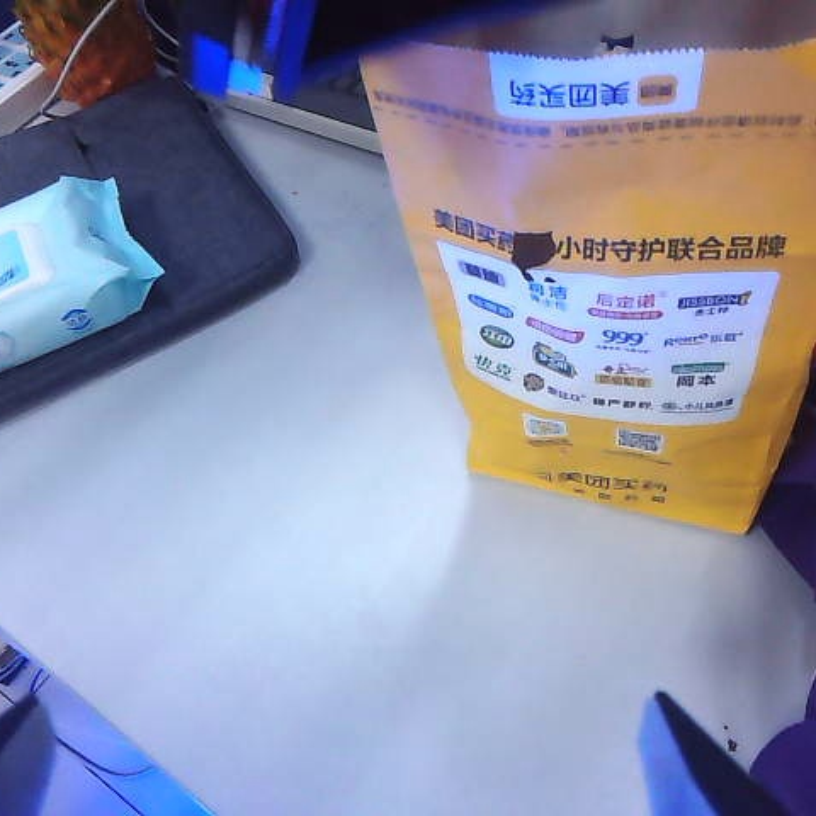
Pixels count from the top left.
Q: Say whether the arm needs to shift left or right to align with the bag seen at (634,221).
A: right
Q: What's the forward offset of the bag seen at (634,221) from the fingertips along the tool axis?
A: 6.6in
